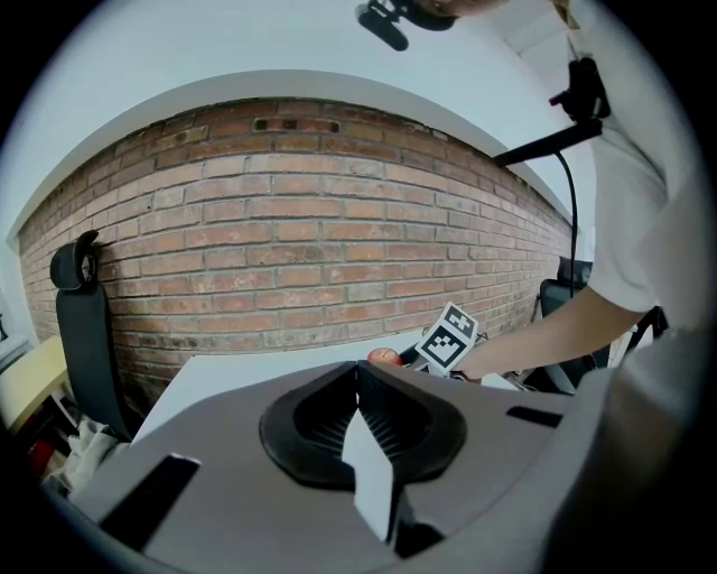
### depth of the point at (x=446, y=172)
Roughly is fine. Reply in plain English.
I'd say 0.48m.

### Range to the point at (x=215, y=317)? Roughly is fine. Reply in plain English.
Somewhere near 0.38m.

### So how far away from us is the point at (x=365, y=251) in this picture? Roughly is fine. Reply in plain English.
Around 0.46m.

### Which has the lower depth value, the point at (x=314, y=218) or the point at (x=449, y=222)? Reply in plain English.
The closer one is the point at (x=314, y=218).

### Check whether the distance from the camera to the point at (x=385, y=161) is below 0.2m. Write 1 for yes and 0 for no.
0

### Based on this photo, what's the distance between the point at (x=215, y=317) and the point at (x=226, y=216)? Roughly is fine. Reply in plain English.
About 0.27m.

### How much distance separates the camera from the point at (x=226, y=216)? Roughly is fine. Reply in plain English.
Approximately 0.34m.

### Please give distance of the point at (x=365, y=251) from the point at (x=446, y=172). Roughly is fine. Reply in plain English.
About 0.41m apart.

